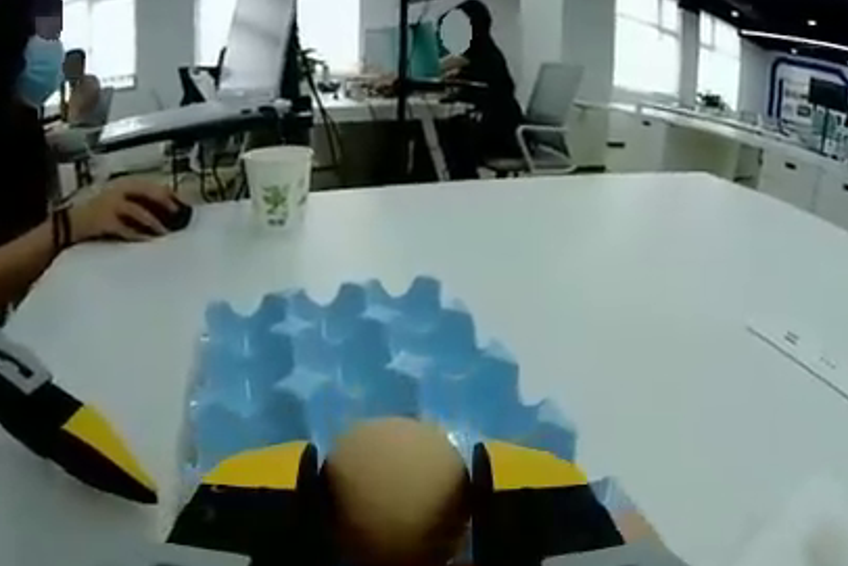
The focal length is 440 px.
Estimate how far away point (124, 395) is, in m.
0.20
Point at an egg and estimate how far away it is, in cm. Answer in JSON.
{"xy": [397, 481], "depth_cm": 9.3}
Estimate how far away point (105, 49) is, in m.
3.54
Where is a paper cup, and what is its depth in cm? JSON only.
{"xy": [276, 172], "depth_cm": 42.0}
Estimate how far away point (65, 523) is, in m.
0.12
